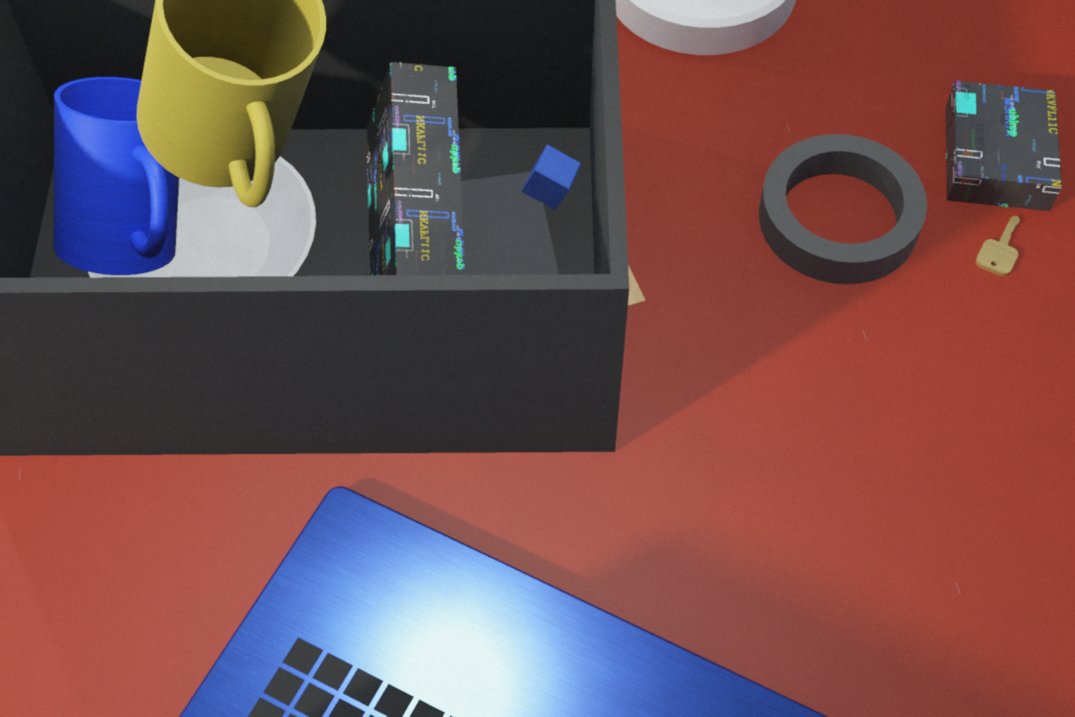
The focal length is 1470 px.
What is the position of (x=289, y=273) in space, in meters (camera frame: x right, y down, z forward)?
(-0.154, -0.053, 0.916)

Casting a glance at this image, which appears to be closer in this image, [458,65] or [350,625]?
[350,625]

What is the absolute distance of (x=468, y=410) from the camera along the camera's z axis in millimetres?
837

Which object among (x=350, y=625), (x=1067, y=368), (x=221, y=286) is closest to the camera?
(x=221, y=286)

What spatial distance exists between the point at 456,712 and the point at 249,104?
33.6 cm

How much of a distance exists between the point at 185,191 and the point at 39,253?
10.1 centimetres

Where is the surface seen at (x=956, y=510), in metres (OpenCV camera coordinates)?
(0.244, 0.088, 0.858)

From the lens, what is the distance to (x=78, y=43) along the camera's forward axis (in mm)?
939

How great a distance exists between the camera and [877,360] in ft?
2.996

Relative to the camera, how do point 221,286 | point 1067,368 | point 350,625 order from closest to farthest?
point 221,286 → point 350,625 → point 1067,368

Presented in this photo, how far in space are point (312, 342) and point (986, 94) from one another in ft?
1.650

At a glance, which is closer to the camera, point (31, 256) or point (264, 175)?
point (264, 175)

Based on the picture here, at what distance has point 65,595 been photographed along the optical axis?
83.1 centimetres

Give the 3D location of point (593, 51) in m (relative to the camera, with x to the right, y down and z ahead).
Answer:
(0.036, -0.195, 0.939)

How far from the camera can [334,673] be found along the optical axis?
0.793 metres

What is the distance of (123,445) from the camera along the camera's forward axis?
2.852ft

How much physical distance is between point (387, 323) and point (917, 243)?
386mm

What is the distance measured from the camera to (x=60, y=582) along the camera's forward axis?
83.6 cm

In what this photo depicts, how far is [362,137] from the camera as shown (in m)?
1.007

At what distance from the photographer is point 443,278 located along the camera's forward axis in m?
0.739

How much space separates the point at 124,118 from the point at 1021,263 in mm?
575

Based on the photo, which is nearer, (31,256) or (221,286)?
(221,286)

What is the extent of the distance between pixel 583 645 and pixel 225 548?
0.702ft
